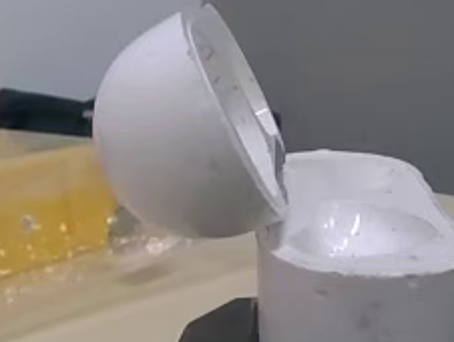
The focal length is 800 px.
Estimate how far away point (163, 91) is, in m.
0.069
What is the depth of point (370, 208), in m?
0.076
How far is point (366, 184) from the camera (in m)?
0.083
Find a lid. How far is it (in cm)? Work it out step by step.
Location: (183, 123)
Edges: (144, 32), (226, 235)
Apparent span = sqrt((226 - 144)^2 + (235 - 32)^2) = 219 px
Actual span: about 2.0 cm
Depth = focal length * actual span / apparent span = 800 * 2.0 / 219 = 7.3 cm
